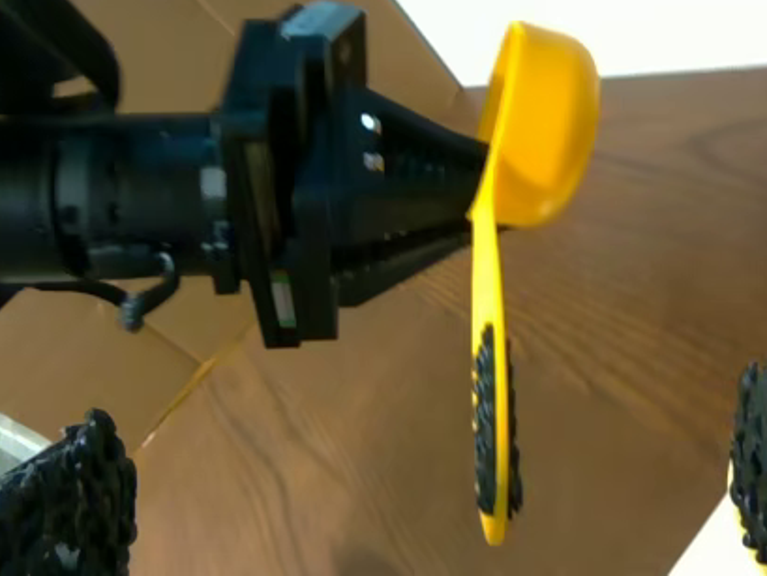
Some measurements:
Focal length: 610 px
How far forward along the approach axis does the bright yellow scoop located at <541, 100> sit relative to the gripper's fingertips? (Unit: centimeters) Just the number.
9.1

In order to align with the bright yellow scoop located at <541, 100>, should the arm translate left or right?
right

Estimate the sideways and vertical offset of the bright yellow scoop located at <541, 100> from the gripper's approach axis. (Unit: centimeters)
right 3.5, then up 3.7

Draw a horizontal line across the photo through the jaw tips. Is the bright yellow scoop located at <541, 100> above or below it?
above

